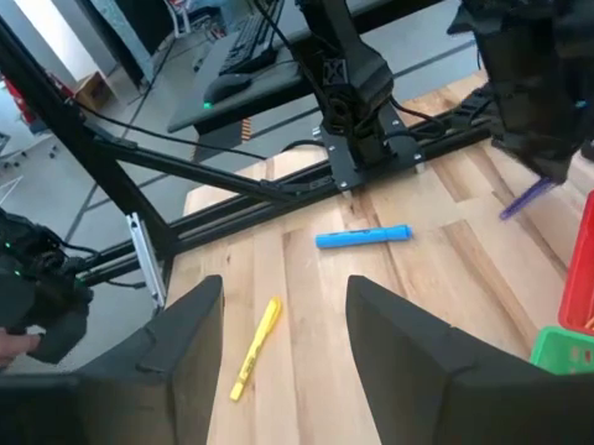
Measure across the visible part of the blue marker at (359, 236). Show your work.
Actual size ≈ 12.2 cm
Endpoints: (315, 241), (411, 232)
Size in pixels = √((411 - 315)² + (241 - 232)²) = 96 px
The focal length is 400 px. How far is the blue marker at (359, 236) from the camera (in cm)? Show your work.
Distance from the camera = focal length × actual size / size in pixels = 400 × 12.2 / 96 = 50.8 cm
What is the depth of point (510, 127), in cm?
37.4
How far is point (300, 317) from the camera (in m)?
0.483
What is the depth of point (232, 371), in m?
0.472
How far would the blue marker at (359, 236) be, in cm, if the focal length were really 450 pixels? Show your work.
Distance from the camera = focal length × actual size / size in pixels = 450 × 12.2 / 96 = 57.2 cm
